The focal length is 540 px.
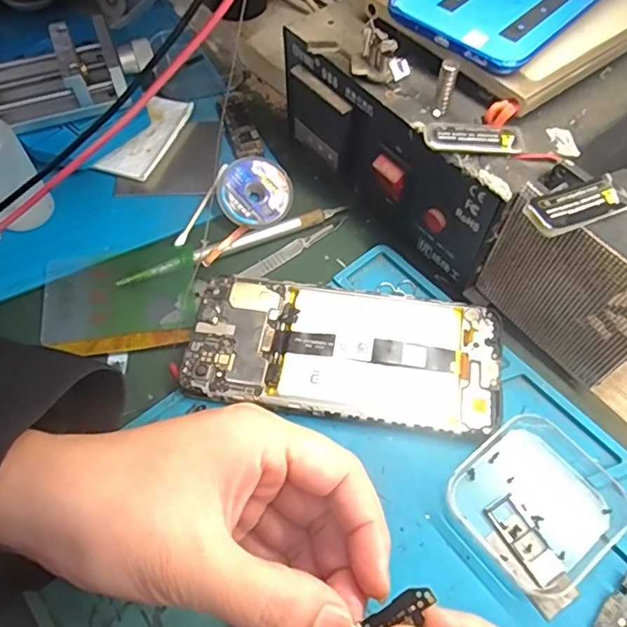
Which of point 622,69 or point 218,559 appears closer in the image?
point 218,559

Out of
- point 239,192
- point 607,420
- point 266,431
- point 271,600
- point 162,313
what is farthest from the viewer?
point 239,192

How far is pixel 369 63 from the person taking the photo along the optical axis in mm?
274

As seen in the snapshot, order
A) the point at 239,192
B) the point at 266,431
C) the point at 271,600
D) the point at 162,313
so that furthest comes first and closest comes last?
the point at 239,192
the point at 162,313
the point at 266,431
the point at 271,600

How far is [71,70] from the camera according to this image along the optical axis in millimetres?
337

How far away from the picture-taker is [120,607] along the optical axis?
0.758 ft

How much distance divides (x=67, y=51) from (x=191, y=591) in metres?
0.333

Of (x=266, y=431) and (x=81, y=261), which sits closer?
(x=266, y=431)

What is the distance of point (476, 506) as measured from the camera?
24.9cm

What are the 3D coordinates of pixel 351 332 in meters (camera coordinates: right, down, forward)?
(0.020, 0.010, 0.286)

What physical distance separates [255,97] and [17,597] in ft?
1.137

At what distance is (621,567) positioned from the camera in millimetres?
234

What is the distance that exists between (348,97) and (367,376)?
147 millimetres

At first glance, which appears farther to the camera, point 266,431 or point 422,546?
point 422,546

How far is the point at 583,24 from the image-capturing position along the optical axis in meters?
0.266

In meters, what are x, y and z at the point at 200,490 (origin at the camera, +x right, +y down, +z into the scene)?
(-0.038, 0.060, 0.183)

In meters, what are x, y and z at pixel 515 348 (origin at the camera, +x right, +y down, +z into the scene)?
(0.107, 0.018, 0.289)

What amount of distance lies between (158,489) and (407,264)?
198mm

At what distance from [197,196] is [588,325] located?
0.788 ft

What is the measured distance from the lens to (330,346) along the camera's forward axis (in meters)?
0.283

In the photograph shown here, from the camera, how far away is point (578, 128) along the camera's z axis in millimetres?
259

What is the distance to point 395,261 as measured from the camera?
1.057ft

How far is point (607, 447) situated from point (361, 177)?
0.195 m
